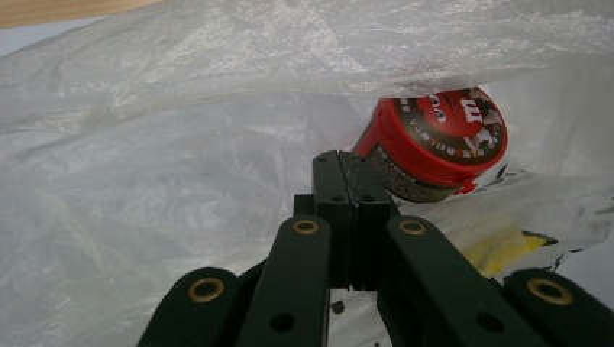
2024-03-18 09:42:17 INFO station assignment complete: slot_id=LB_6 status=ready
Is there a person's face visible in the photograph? No, there is not.
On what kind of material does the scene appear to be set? The scene is set on and among crinkled, translucent plastic.
Is distance camera to the point at column 31, row 253 smaller than 6 cm? Yes or no? No
quick check: the point at column 81, row 114 or the point at column 393, row 314 closer to cam? The nearer to the camera, of the point at column 81, row 114 and the point at column 393, row 314, is the point at column 393, row 314.
Depth estimate for the red-lidded candy tub at column 435, row 145, please. Report lengths in centimetres. A rough figure will do. From the lens, the red-lidded candy tub at column 435, row 145 is about 14 cm away.
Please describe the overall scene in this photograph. A dark mechanical gripper with brass-coloured fittings extends into the view from the bottom edge. Beyond it, a round red container with a dark band of lettering on its lid rests among sheets of translucent plastic. A patch of yellow with black markings is visible on the plastic at the lower right.
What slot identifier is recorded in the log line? The recorded slot identifier is LB_6.
